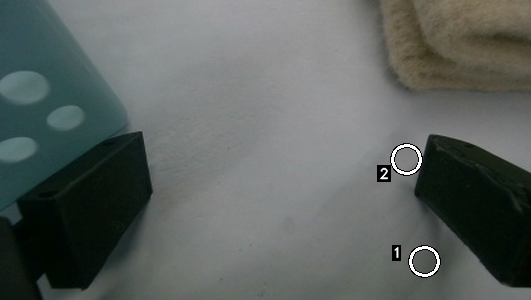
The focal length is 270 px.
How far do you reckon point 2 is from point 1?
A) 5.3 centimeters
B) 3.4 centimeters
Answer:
B) 3.4 centimeters
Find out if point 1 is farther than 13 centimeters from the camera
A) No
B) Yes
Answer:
A) No
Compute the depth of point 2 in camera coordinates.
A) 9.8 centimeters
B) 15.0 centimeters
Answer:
A) 9.8 centimeters
